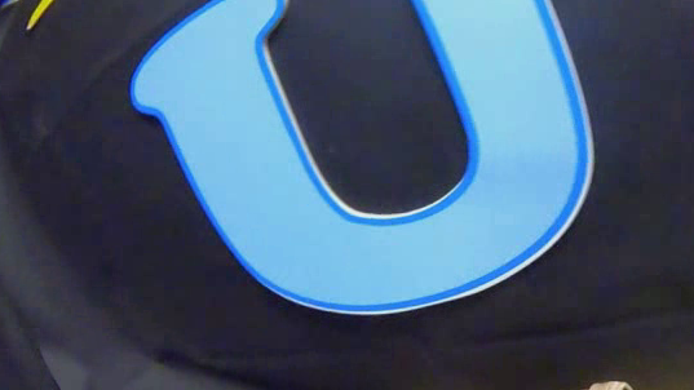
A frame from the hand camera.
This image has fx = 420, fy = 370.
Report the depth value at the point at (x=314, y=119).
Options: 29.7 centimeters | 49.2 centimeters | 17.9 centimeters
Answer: 29.7 centimeters
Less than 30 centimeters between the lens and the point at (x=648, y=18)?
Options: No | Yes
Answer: Yes
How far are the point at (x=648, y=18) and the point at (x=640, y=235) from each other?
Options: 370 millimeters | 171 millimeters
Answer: 171 millimeters
